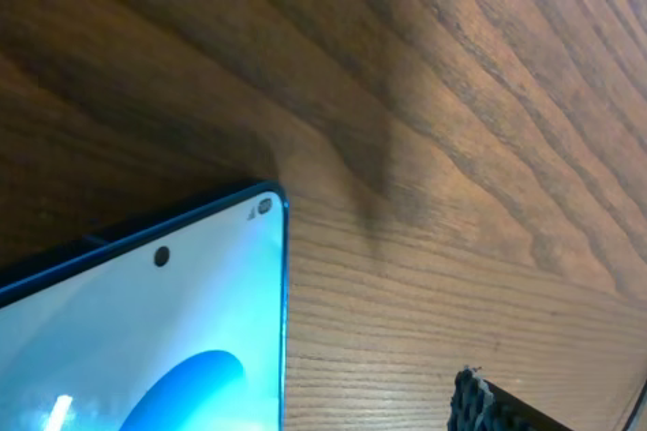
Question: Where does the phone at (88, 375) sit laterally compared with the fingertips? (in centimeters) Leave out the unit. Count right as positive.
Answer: -3.0

